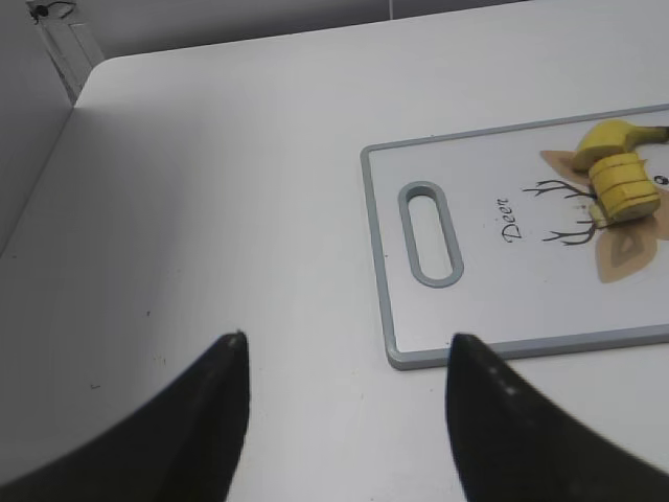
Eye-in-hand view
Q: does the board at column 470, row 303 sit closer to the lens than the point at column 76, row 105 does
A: yes
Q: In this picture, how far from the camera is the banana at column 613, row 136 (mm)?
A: 418 mm
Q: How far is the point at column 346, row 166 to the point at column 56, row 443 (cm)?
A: 31.0 cm
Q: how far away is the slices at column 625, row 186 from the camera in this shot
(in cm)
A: 38.4 cm
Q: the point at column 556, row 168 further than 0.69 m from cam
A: no
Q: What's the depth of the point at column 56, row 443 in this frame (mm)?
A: 338 mm
